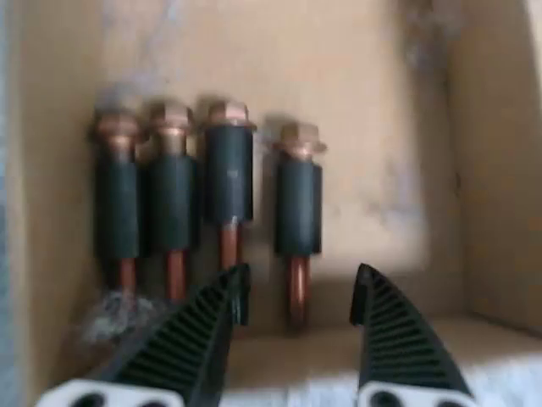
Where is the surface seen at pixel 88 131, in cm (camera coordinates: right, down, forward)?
(-7.9, -2.9, 15.6)

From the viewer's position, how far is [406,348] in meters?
0.091

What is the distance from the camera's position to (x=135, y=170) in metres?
0.152

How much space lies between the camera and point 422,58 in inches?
6.89

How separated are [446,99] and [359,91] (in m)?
0.043

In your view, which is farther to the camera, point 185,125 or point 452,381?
point 185,125

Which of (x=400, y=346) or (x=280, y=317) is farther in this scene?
(x=280, y=317)

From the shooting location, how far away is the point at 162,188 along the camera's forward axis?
0.494 feet

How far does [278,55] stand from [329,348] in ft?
0.409

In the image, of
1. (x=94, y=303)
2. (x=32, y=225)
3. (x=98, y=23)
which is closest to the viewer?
(x=32, y=225)

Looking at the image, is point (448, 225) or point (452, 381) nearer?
point (452, 381)

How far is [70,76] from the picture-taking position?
0.145 metres

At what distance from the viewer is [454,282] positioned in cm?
17.1

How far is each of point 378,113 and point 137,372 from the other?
13.7 centimetres

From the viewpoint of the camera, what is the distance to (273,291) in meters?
0.163

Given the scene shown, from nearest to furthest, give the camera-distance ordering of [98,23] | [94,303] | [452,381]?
1. [452,381]
2. [94,303]
3. [98,23]

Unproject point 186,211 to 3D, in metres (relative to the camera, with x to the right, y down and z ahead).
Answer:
(-0.038, 0.003, 0.153)

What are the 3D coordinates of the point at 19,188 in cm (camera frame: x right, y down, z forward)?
(-7.6, -0.4, 11.1)

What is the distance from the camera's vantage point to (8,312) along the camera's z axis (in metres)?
0.155

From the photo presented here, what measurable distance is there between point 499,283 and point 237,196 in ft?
0.371

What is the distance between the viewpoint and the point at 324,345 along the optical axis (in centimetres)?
14.7

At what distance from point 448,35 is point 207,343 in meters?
0.168

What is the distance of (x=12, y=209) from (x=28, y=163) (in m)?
0.015
